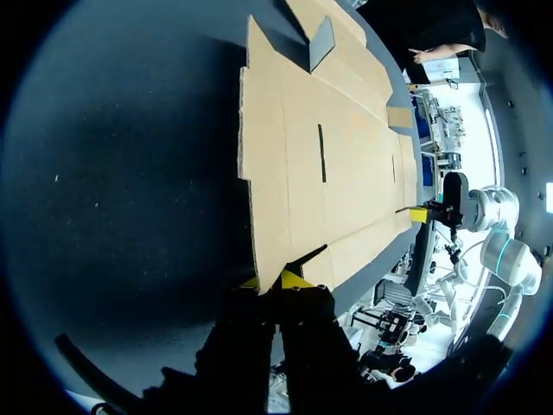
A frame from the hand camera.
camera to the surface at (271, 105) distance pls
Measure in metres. 0.077
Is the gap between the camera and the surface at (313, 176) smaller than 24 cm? yes
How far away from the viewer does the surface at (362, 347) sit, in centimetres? 250.0
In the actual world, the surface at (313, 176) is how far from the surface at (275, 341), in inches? 4.9
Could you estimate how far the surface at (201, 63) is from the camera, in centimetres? 6.9
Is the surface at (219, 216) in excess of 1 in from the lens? yes
